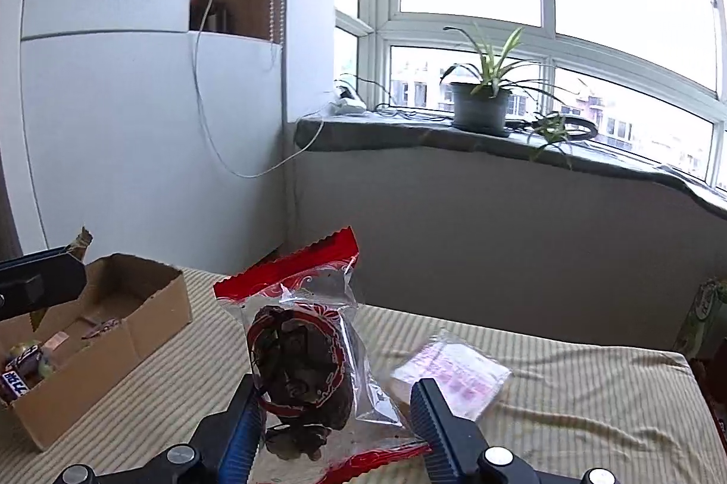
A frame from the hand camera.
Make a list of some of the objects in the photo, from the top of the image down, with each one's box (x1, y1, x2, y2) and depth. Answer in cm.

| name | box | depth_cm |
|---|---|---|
| potted green plant | [441, 26, 556, 137] | 69.7 |
| white cabinet | [21, 32, 285, 273] | 43.3 |
| pink white plastic packet | [389, 329, 512, 421] | 29.3 |

